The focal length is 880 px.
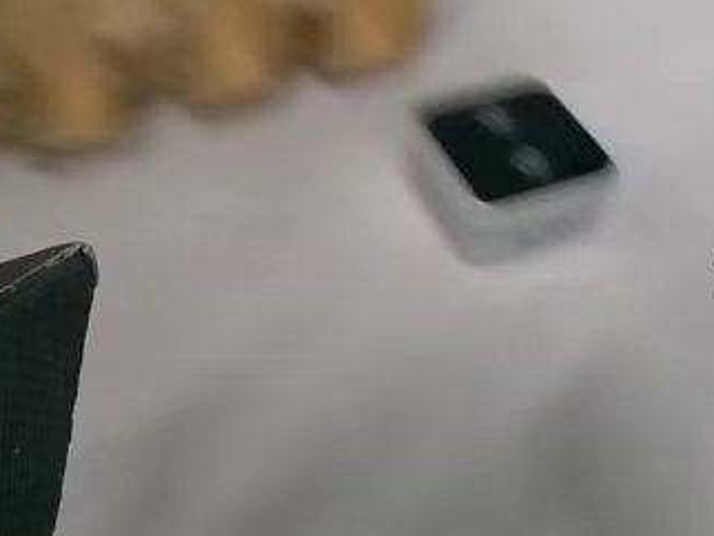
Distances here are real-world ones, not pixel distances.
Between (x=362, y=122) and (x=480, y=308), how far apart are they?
75 millimetres

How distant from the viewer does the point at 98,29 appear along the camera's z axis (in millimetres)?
223

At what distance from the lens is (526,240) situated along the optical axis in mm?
227

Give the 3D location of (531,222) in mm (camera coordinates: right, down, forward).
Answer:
(44, -12, 223)

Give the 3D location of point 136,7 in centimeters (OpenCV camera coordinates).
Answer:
(-5.9, -7.0, 22.9)

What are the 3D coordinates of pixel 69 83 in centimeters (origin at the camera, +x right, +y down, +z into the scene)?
(-7.6, -4.9, 22.5)

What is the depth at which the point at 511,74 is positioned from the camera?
277 millimetres

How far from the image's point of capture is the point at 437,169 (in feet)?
0.74

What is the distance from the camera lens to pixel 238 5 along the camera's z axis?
23.5 cm

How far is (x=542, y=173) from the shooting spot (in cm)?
22.0

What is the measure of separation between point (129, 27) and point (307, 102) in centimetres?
6.1

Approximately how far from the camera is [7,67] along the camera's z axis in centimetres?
22.0

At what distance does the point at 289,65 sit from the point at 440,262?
0.08 m

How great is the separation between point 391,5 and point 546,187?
0.258 feet

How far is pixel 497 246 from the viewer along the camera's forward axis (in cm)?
22.7

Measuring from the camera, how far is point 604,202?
0.23 metres
